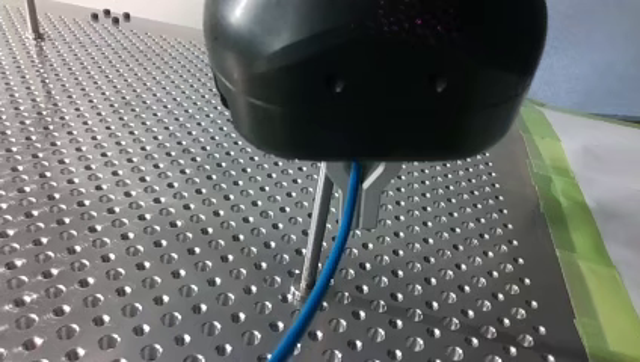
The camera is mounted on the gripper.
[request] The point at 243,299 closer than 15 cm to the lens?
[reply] No
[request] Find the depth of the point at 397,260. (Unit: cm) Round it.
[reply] 29 cm
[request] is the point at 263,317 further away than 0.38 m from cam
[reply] No
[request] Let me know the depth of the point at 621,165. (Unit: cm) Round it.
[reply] 48 cm
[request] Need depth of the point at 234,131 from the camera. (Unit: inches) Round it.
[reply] 16 in
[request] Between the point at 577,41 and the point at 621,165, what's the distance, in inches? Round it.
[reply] 14 in
